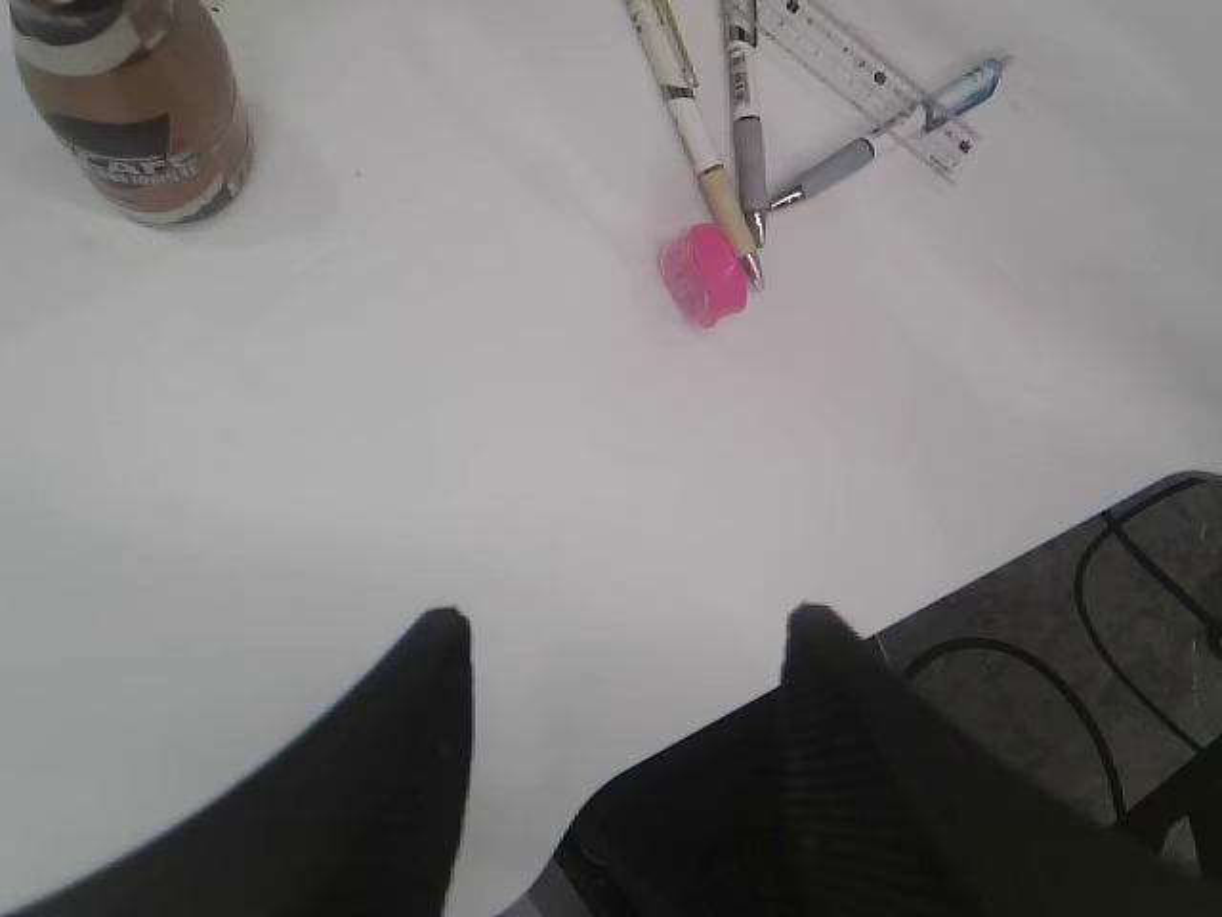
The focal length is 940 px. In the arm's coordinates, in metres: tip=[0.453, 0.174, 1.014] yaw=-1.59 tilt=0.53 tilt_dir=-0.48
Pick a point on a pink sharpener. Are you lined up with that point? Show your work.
Pink sharpener: at (701, 272)
Where the gripper would land: (458, 569)
Offset right in the image ≈ 0.088 m
Offset up in the image ≈ 0.116 m
Image right, in the arm's axes = (cos(yaw), sin(yaw)) = (cos(-1.59), sin(-1.59)) = (-0.019, -1.000)
Image up, in the arm's axes = (-sin(yaw), cos(yaw)) = (1.000, -0.019)
Move = offset right * image right + offset up * image up = 0.088 * (-0.019, -1.000) + 0.116 * (1.000, -0.019) = (0.114, -0.090) m
New position = tip + move = (0.453, 0.174) + (0.114, -0.090) = (0.567, 0.084) m
Distance to move = sqrt(0.114^2 + (-0.090)^2) = 0.145 m
Lined up (within 0.02 m)? 0.145 >= 0.02, so no
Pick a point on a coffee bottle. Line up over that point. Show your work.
Coffee bottle: at (128, 77)
Where the gripper would land: (458, 569)
Offset right in the image ≈ -0.099 m
Offset up in the image ≈ 0.135 m
Image right, in the arm's axes = (cos(yaw), sin(yaw)) = (cos(-1.59), sin(-1.59)) = (-0.019, -1.000)
Image up, in the arm's axes = (-sin(yaw), cos(yaw)) = (1.000, -0.019)
Move = offset right * image right + offset up * image up = -0.099 * (-0.019, -1.000) + 0.135 * (1.000, -0.019) = (0.137, 0.096) m
New position = tip + move = (0.453, 0.174) + (0.137, 0.096) = (0.590, 0.270) m
Distance to move = sqrt(0.137^2 + 0.096^2) = 0.167 m
Lined up before the move (within 0.02 m)? 0.167 >= 0.02, so no
